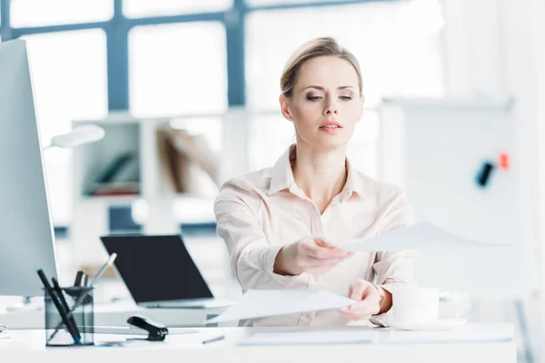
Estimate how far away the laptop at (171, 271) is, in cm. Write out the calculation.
Opposite edges: (101, 236), (226, 305)
Actual size across the line of sight: about 40.9 cm
Size in pixels = sqrt((226 - 101)^2 + (305 - 236)^2) = 143 px
Focal length: about 1340 px
Depth = focal length * actual size / size in pixels = 1340 * 40.9 / 143 = 383.3 cm
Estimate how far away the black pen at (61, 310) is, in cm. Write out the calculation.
Opposite edges: (41, 268), (75, 343)
Actual size across the line of sight: about 15.3 cm
Size in pixels = sqrt((75 - 41)^2 + (343 - 268)^2) = 82 px
Depth = focal length * actual size / size in pixels = 1340 * 15.3 / 82 = 250.0 cm
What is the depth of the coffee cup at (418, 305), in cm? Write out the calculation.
Opposite edges: (392, 305), (438, 305)
Actual size across the line of sight: about 9.1 cm
Size in pixels = 438 - 392 = 46 px
Depth = focal length * actual size / size in pixels = 1340 * 9.1 / 46 = 265.1 cm
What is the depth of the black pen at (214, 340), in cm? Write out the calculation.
Opposite edges: (201, 342), (225, 336)
Actual size across the line of sight: about 4.4 cm
Size in pixels = sqrt((225 - 201)^2 + (342 - 336)^2) = 25 px
Depth = focal length * actual size / size in pixels = 1340 * 4.4 / 25 = 235.8 cm
